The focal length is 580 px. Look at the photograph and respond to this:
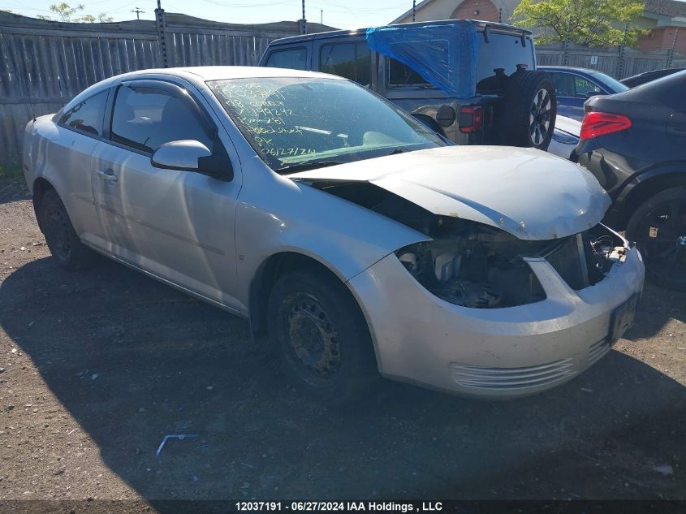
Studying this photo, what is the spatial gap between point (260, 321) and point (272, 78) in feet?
5.42

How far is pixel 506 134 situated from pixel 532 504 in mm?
4515

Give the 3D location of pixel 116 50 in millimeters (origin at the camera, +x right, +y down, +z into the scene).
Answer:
(-4033, -3672, 10273)

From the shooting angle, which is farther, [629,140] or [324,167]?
[629,140]

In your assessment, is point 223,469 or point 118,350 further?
point 118,350

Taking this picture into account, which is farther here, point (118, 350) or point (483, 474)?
point (118, 350)

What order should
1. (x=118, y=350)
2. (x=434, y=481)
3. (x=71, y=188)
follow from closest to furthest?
1. (x=434, y=481)
2. (x=118, y=350)
3. (x=71, y=188)

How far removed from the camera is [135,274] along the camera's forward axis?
17.2ft

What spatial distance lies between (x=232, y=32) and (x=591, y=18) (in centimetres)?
1788

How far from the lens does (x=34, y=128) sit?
519cm

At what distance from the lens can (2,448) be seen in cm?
289

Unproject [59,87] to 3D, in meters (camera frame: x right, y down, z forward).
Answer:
(-4.84, -2.90, 9.86)

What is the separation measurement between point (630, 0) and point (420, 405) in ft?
88.3

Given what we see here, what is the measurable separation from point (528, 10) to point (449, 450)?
2529 cm

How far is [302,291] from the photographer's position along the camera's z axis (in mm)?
2998

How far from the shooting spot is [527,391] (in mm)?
2611

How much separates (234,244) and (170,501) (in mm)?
1366

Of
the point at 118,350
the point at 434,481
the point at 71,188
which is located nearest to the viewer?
the point at 434,481

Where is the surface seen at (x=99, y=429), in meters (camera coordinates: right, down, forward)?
(-1.28, 0.91, 3.02)

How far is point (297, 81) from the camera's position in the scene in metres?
3.94

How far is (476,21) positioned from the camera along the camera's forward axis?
637 centimetres

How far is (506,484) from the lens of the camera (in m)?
2.54

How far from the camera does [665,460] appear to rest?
2.69 meters
